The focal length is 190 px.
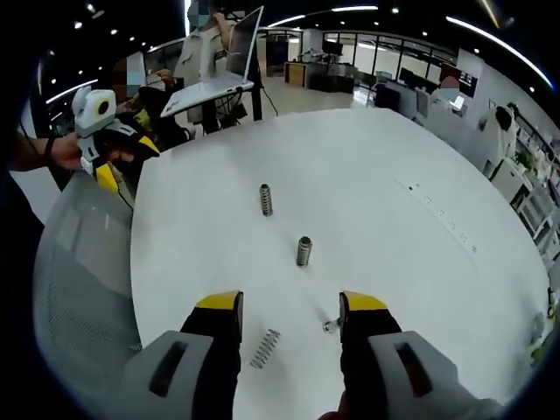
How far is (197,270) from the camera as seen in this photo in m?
0.236

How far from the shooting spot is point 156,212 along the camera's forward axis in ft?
1.009

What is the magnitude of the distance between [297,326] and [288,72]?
560.0 centimetres

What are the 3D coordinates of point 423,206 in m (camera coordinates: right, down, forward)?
(0.297, -0.017, 0.326)

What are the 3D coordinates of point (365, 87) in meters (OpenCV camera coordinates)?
(2.244, -3.657, 4.125)

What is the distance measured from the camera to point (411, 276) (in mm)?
228

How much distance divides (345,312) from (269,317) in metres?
0.149

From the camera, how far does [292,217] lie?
0.303 m

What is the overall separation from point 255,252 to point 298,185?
161mm

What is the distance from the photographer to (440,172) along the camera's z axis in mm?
424

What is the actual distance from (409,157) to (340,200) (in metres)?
0.333

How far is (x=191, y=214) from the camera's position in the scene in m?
0.304

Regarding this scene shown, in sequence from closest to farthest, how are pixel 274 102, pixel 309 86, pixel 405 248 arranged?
pixel 405 248 < pixel 274 102 < pixel 309 86

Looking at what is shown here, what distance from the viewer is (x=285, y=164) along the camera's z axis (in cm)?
40.1

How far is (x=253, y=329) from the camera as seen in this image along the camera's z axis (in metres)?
0.189

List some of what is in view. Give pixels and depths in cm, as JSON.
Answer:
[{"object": "loose spring", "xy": [264, 347], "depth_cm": 17.4}]

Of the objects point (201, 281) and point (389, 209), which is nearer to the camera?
point (201, 281)

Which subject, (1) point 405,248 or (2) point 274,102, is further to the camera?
(2) point 274,102
